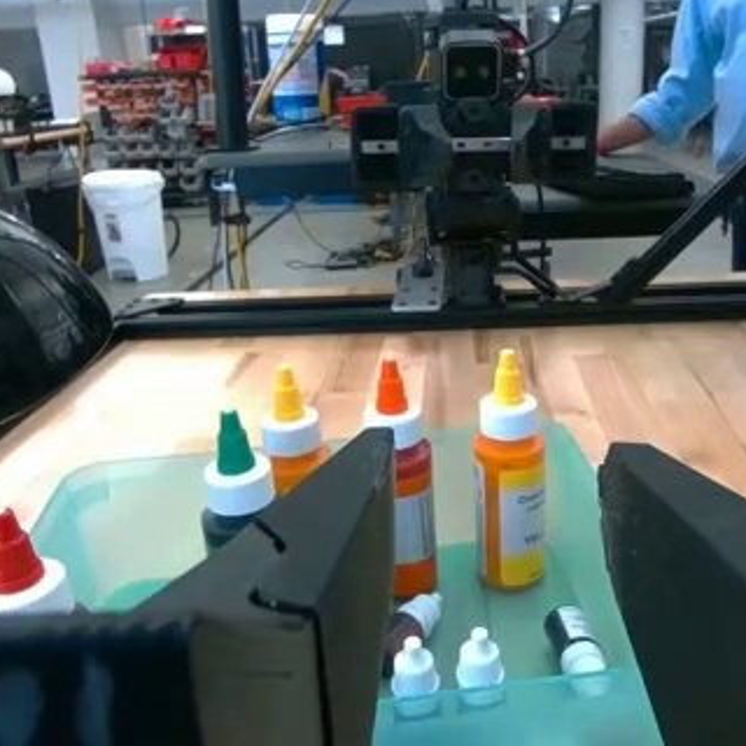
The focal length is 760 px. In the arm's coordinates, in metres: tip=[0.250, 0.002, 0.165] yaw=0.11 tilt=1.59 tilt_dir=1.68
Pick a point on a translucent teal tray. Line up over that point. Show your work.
Translucent teal tray: at (117, 523)
Going straight down, the gripper lands: below the picture
Offset right in the picture: about -0.178 m
Offset up in the picture: about 0.224 m
Picture right, in the arm's axes = (cos(yaw), sin(yaw)) = (cos(0.11), sin(0.11)) = (0.994, 0.110)
Picture up, in the arm's axes = (-sin(yaw), cos(yaw)) = (-0.110, 0.994)
Move = offset right * picture right + offset up * picture up = -0.178 * (0.994, 0.110) + 0.224 * (-0.110, 0.994) = (-0.202, 0.203) m
New position = tip + move = (0.250, 0.002) + (-0.202, 0.203) = (0.048, 0.205) m
Distance to move = sqrt((-0.202)^2 + 0.203^2) = 0.286 m
Lined up already (within 0.02 m)? 0.286 >= 0.02, so no
